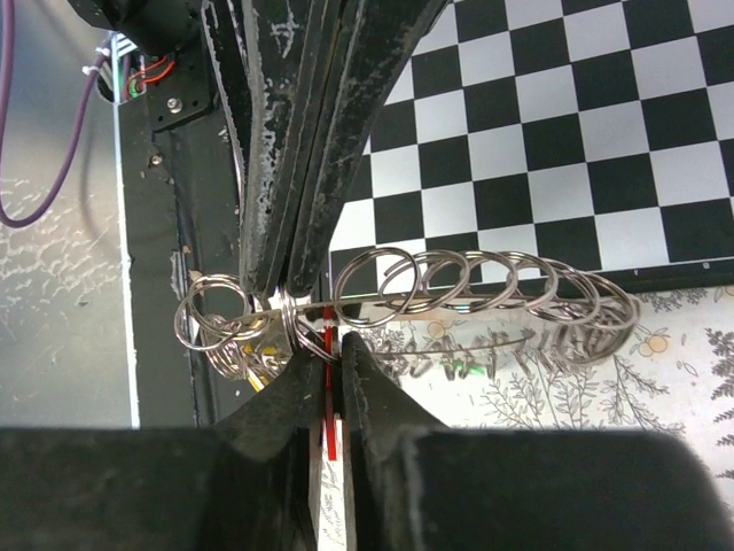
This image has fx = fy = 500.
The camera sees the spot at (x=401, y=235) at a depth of 35.3 cm.
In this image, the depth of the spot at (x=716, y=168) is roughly 30.2 cm.
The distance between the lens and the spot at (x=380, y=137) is 37.3 cm.
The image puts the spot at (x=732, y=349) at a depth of 30.0 cm.
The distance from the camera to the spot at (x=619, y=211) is 31.3 cm.
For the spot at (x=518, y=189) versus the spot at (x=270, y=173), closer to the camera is the spot at (x=270, y=173).
